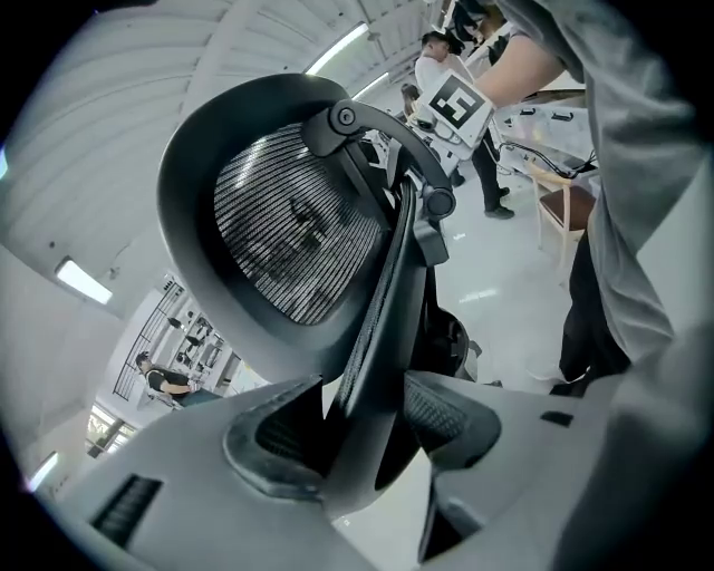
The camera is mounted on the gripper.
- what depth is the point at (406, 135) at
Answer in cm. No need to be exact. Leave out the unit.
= 19
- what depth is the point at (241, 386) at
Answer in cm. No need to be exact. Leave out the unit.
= 73
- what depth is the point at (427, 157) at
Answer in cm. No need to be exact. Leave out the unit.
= 22
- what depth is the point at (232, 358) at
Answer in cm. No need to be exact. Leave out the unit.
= 206
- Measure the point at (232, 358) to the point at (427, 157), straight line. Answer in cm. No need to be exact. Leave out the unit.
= 301
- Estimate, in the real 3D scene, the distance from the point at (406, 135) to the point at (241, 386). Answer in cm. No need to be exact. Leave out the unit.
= 119
